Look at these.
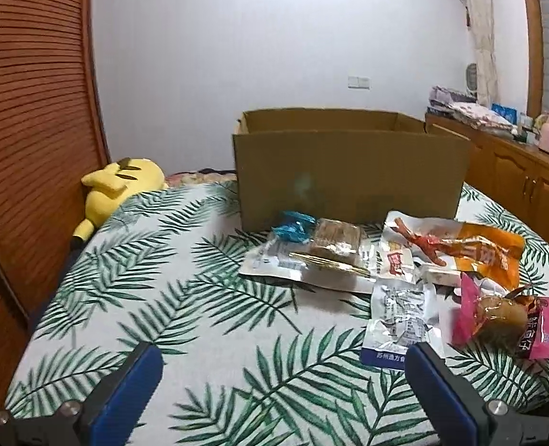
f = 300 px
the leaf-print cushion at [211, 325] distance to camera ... 227 mm.
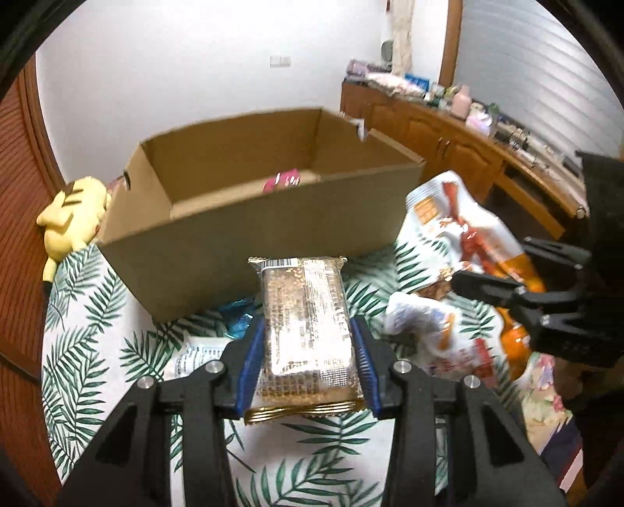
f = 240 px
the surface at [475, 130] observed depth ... 1011 mm.
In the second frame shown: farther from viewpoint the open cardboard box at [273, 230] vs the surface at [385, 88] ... The surface at [385, 88].
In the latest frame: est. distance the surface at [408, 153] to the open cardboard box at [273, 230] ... 180 mm.
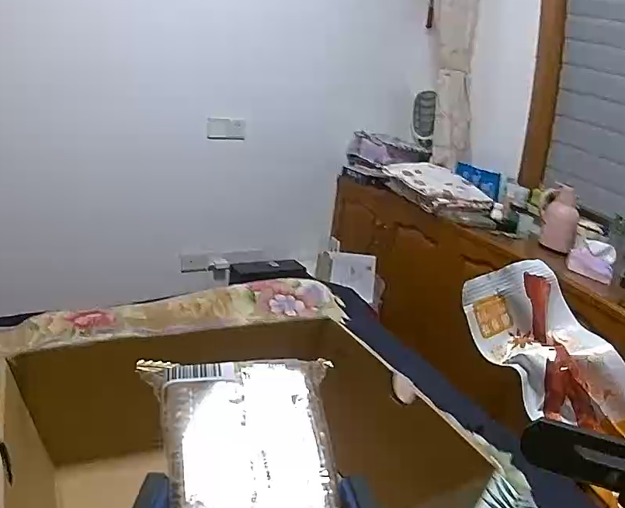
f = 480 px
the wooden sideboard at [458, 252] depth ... 1702 mm.
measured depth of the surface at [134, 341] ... 366 mm.
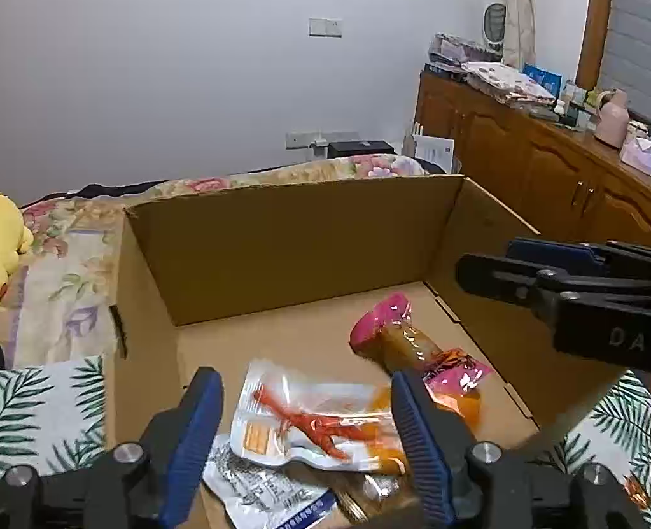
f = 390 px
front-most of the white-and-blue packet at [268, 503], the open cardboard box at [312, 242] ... The white-and-blue packet.
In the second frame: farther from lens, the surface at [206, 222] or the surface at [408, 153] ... The surface at [408, 153].
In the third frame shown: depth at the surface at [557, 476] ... 809 mm.
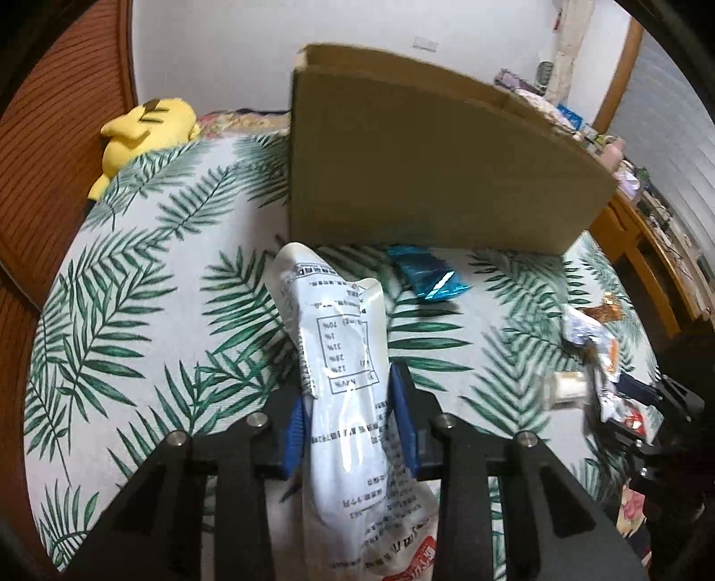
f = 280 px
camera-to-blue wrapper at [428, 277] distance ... 178 mm.
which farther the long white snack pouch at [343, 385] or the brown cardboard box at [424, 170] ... The brown cardboard box.
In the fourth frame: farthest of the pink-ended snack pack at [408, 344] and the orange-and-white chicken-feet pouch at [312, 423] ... The pink-ended snack pack.
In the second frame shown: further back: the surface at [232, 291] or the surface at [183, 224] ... The surface at [232, 291].
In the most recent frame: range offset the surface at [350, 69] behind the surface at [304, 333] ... 155 mm.
